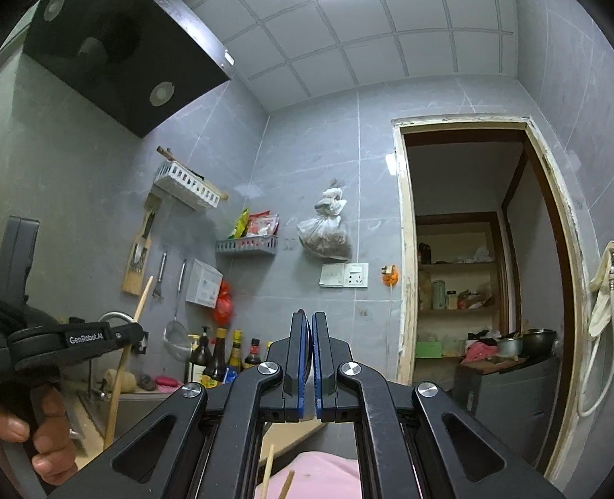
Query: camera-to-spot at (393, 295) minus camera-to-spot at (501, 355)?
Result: Depth difference is -0.205 meters.
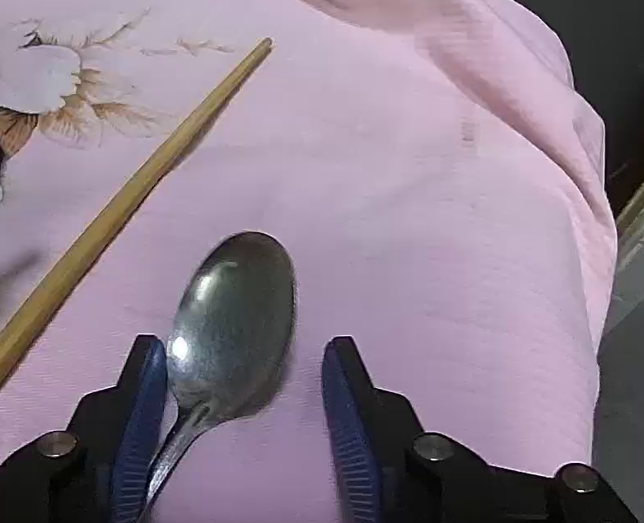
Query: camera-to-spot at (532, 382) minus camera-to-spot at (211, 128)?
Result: Depth difference is -0.045 meters.
